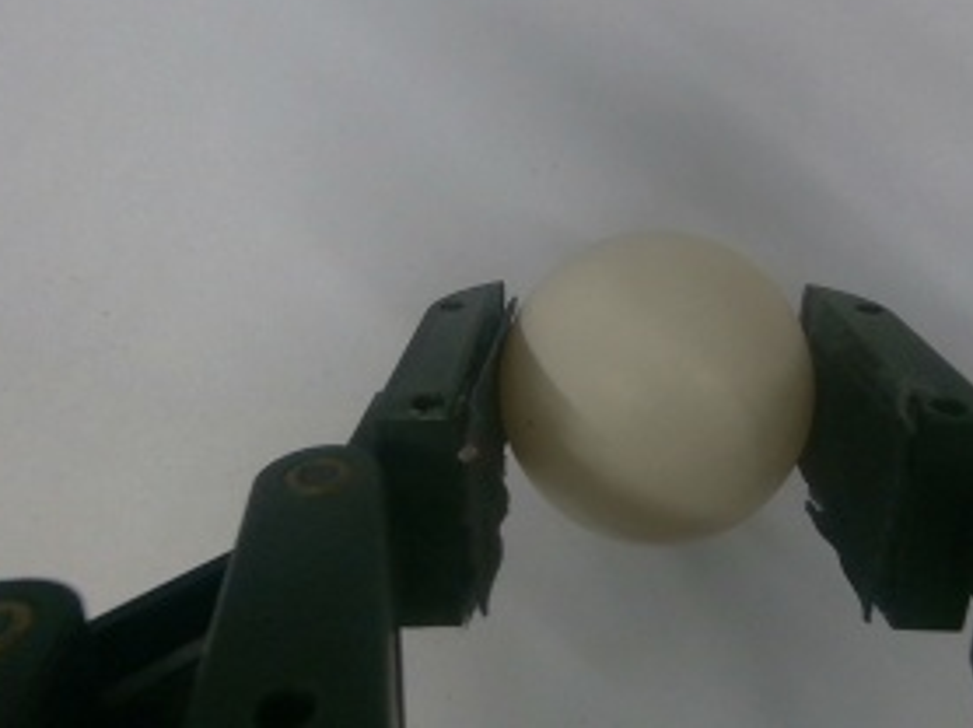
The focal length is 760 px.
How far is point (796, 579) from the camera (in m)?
0.157
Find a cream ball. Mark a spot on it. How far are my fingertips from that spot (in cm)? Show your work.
Where the fingertips would meet: at (636, 351), depth ≈ 11.2 cm
Cream ball: at (656, 383), depth ≈ 8.2 cm
Forward = object depth - fingertip depth = 8.2 - 11.2 = -3.0 cm
Right of the fingertips ≈ 0.0 cm
Down from the fingertips ≈ 0.2 cm
Total distance = √(forward² + right² + down²) = √((-3.0)² + 0.0² + 0.2²) = 3.0 cm
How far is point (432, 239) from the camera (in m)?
0.162
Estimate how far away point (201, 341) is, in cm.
15.8
